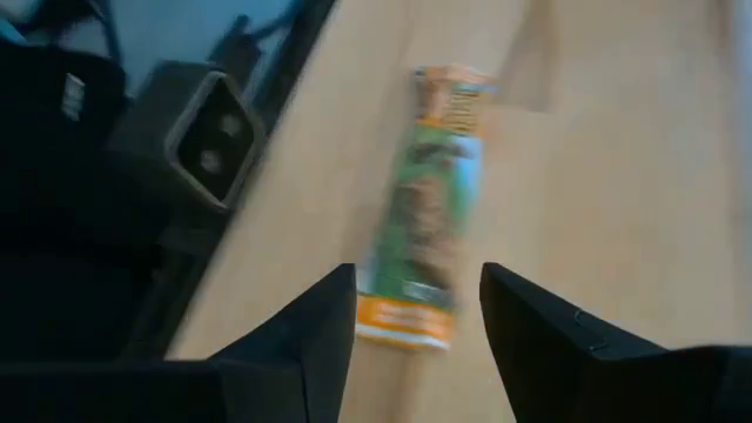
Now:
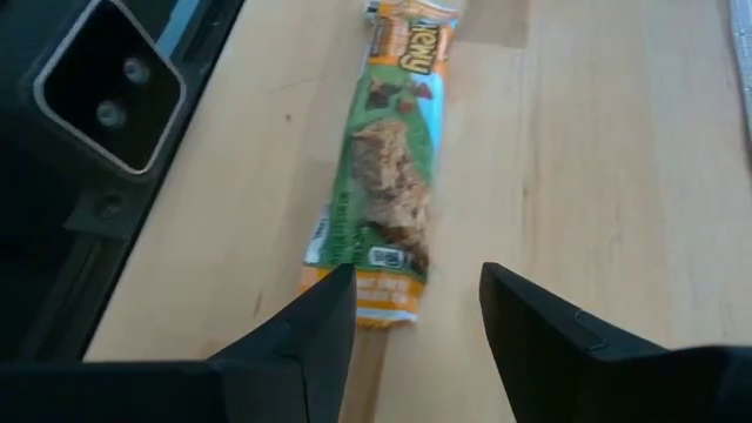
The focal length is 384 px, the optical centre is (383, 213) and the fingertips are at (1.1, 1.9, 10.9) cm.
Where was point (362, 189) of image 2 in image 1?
[402, 232]
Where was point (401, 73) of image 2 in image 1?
[442, 134]
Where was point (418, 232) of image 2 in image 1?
[449, 271]
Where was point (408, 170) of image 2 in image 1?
[444, 219]
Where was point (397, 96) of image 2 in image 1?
[438, 155]
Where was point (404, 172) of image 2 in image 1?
[440, 220]
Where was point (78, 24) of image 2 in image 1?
[198, 97]
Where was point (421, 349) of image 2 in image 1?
[449, 371]
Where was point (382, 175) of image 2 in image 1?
[421, 221]
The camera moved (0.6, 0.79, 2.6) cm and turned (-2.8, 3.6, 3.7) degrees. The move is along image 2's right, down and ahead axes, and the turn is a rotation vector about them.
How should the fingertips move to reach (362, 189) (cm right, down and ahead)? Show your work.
Same point in image 1: (402, 232)
Lens distortion: small
With the camera's turn undone = (402, 232) rotated by (2.8, -3.6, -3.7) degrees = (378, 213)
Parallax in y = 213 - 189 = 24 px
Pixels from centre = 213 - 213 = 0 px
Depth = (focal length · move down - pixels from centre · move ahead) / parallax = (384 · 0.79 - 0 · 2.6) / 24 = (303.36 - 0) / 24 = 303.36 / 24 = 12.6 cm
Right of the camera = (x - centre x) · depth / focal length = (362 - 383) · 12.6 / 384 = -0.7 cm
Down from the camera = (y - centre y) · depth / focal length = (189 - 213) · 12.6 / 384 = -0.8 cm
Offset = (right, down, depth) - fingertips = (-0.7, -0.8, 12.6) - (1.1, 1.9, 10.9) = (-1.8, -2.7, 1.7) cm
Between the fingers? no
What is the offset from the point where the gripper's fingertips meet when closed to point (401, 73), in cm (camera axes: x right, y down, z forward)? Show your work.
Same point in image 1: (442, 134)
Lens distortion: small
With the camera's turn undone = (442, 134) rotated by (2.8, -3.6, -3.7) degrees = (412, 112)
Parallax in y = 112 - 73 = 39 px
Pixels from centre = 112 - 213 = -101 px
Depth = (focal length · move down - pixels from centre · move ahead) / parallax = (384 · 0.79 - (-101) · 2.6) / 39 = (303.36 - (-262.6)) / 39 = 565.96 / 39 = 14.5 cm
Right of the camera = (x - centre x) · depth / focal length = (401 - 383) · 14.5 / 384 = 0.7 cm
Down from the camera = (y - centre y) · depth / focal length = (73 - 213) · 14.5 / 384 = -5.3 cm
Offset = (right, down, depth) - fingertips = (0.7, -5.3, 14.5) - (1.1, 1.9, 10.9) = (-0.4, -7.2, 3.6) cm
Between the fingers? no
